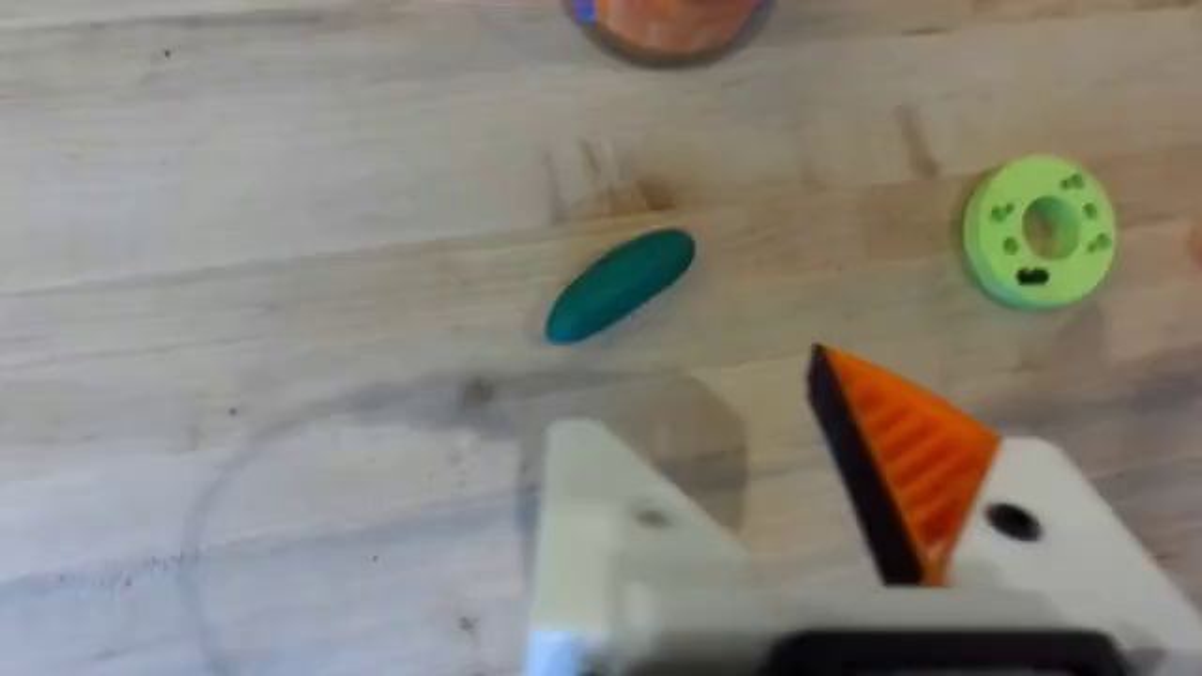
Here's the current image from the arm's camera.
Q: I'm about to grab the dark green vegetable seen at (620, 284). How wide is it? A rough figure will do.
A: ~3 centimetres
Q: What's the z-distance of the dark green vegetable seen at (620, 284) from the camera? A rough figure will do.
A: ~35 centimetres
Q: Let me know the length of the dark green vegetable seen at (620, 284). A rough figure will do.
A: ~9 centimetres
